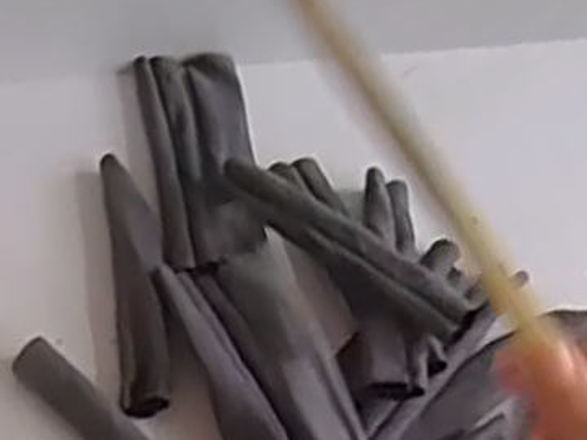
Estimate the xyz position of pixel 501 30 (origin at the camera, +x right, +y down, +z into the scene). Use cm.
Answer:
(26.6, -24.4, 156.3)

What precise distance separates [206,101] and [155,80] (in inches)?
1.56

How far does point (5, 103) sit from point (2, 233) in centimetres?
10.8

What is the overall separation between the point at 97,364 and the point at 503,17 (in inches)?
38.27

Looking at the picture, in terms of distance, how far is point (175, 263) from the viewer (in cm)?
76.7

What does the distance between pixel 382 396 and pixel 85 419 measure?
17.7 centimetres

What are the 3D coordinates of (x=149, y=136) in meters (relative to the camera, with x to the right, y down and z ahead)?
(-0.102, -0.060, 0.839)

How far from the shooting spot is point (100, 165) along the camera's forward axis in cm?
81.3

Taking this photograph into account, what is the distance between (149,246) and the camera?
761 millimetres

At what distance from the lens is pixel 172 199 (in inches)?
31.57

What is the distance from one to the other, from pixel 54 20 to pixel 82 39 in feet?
0.09

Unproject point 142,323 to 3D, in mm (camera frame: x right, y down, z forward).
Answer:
(-93, 64, 729)

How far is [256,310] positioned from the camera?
618 mm

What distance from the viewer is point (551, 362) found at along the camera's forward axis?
16.25 inches

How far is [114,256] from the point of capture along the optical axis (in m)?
0.76

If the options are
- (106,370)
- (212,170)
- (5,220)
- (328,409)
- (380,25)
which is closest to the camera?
(328,409)

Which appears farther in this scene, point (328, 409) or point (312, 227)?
point (312, 227)

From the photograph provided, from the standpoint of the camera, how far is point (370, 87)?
458mm

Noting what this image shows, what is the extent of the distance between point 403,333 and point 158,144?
23.1 cm

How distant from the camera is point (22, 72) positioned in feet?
3.19

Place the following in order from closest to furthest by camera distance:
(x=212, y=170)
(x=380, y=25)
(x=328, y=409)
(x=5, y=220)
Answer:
(x=328, y=409) < (x=212, y=170) < (x=5, y=220) < (x=380, y=25)

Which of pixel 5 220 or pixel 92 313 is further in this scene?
pixel 5 220

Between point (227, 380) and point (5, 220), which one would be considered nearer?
point (227, 380)
